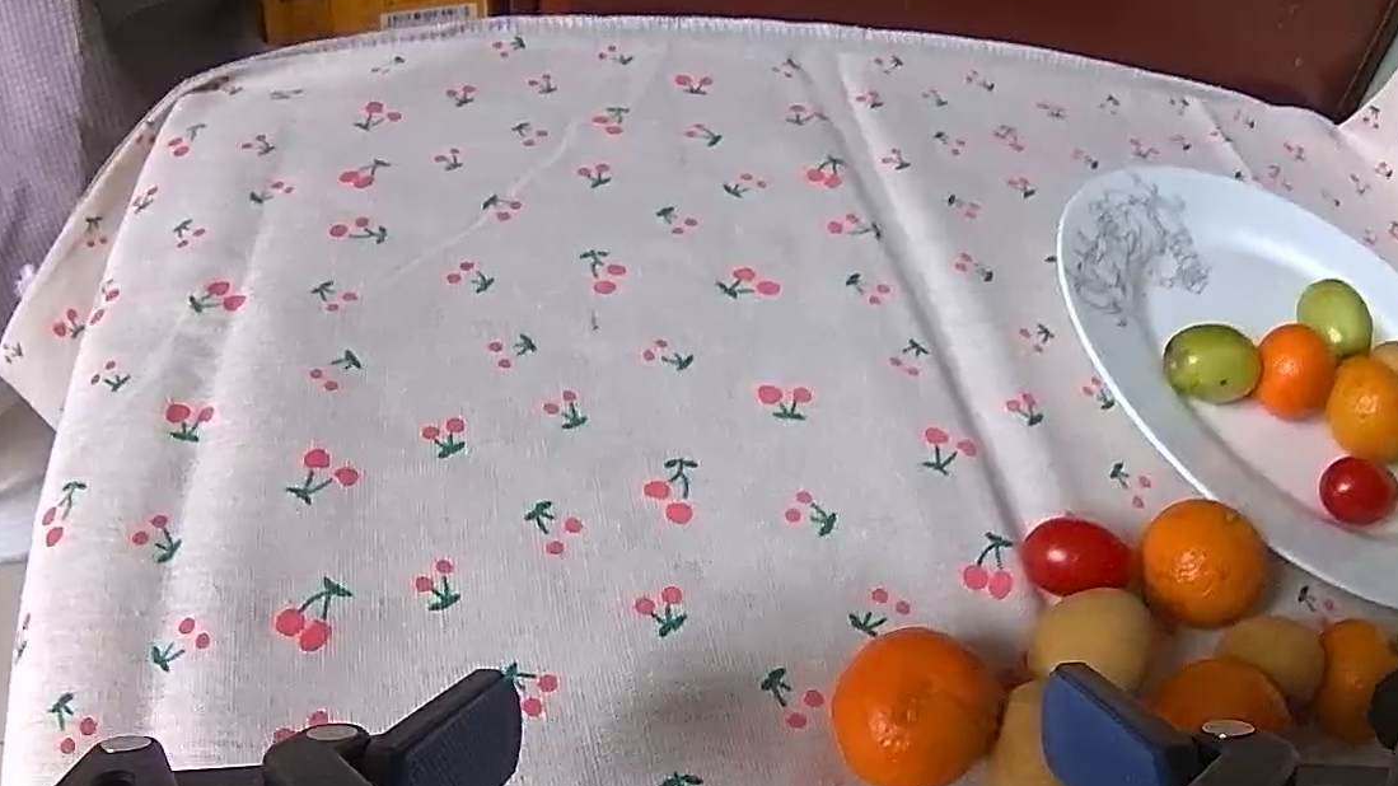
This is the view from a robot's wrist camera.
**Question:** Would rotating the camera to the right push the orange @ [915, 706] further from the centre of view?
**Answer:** No.

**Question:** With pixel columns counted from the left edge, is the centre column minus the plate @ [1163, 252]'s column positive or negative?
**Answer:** Negative.

